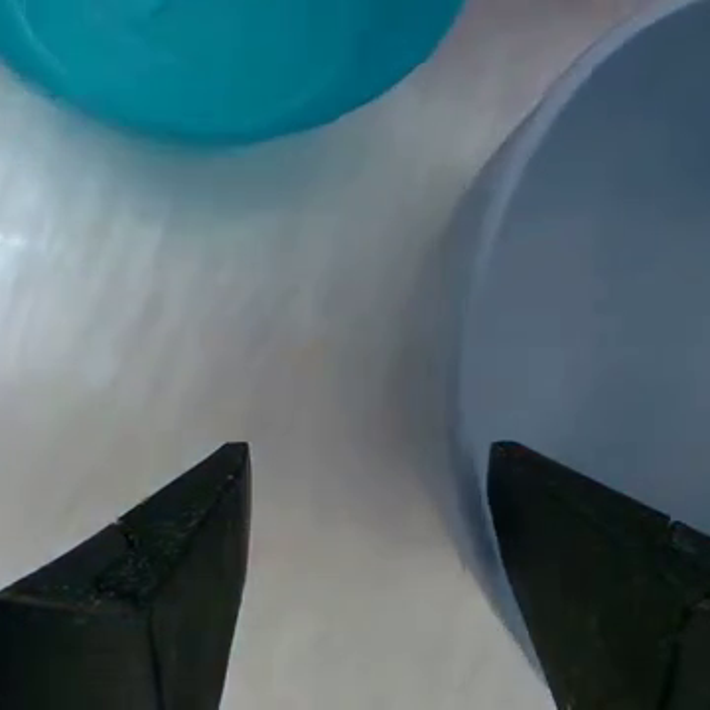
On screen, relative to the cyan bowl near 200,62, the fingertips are lower.
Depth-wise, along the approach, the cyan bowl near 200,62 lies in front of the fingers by 8.0cm.
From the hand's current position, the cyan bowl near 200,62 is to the left.
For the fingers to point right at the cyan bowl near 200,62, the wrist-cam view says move up.
